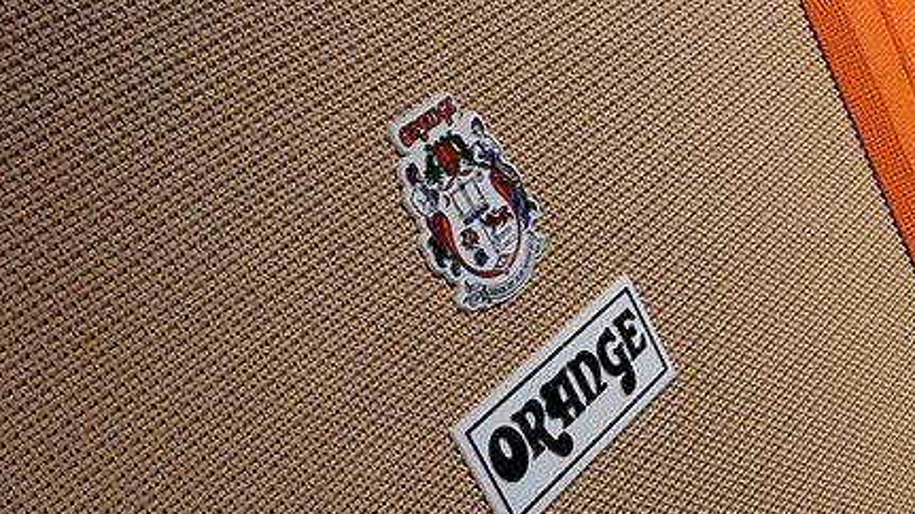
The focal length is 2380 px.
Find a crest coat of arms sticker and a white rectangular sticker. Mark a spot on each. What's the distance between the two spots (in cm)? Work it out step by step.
Crest coat of arms sticker: at (465, 202), depth: about 142.5 cm
White rectangular sticker: at (563, 406), depth: about 147.3 cm
Gap across the image: about 13.5 cm
Depth gap = 147.3 - 142.5 = 4.8 cm
Distance = sqrt(gap across the image^2 + depth gap^2) = sqrt(13.5^2 + 4.8^2) = 14.3 cm
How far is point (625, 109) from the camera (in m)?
1.556
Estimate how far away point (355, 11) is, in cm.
137.8
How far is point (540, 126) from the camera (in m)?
1.483
